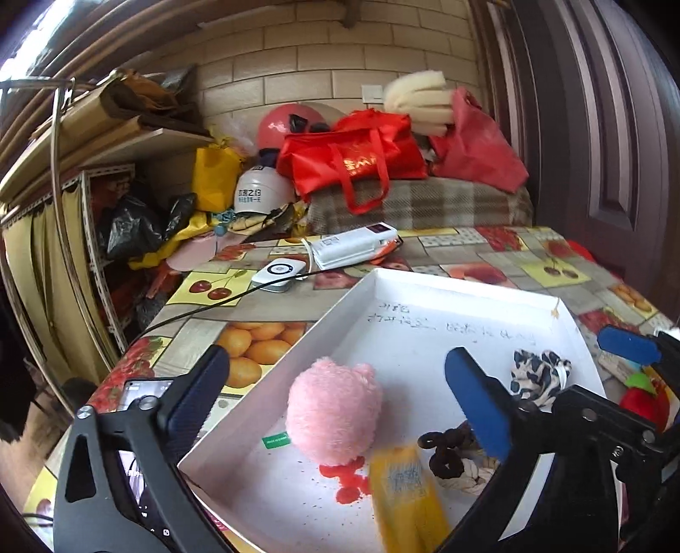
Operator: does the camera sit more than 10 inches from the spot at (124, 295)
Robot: Yes.
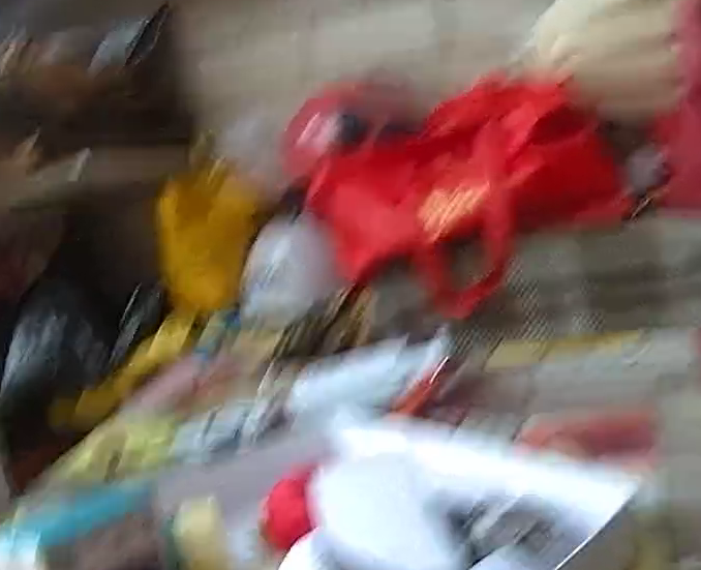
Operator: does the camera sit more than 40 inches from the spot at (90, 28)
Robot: Yes.
